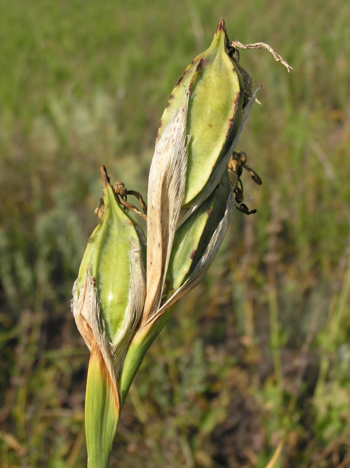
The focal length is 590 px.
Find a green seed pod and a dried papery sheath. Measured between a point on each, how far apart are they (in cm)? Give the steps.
Green seed pod: pixel (208, 111), depth ≈ 14.5 cm
Dried papery sheath: pixel (165, 202), depth ≈ 15.4 cm
Gap in the image plane ≈ 2.4 cm
Depth gap = 15.4 - 14.5 = 0.9 cm
Distance = sqrt(gap in the image plane^2 + depth gap^2) = sqrt(2.4^2 + 0.9^2) = 2.6 cm
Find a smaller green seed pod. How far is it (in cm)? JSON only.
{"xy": [114, 266], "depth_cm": 15.8}
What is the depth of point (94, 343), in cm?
15.8
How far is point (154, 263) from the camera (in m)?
0.15
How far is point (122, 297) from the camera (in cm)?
15.7
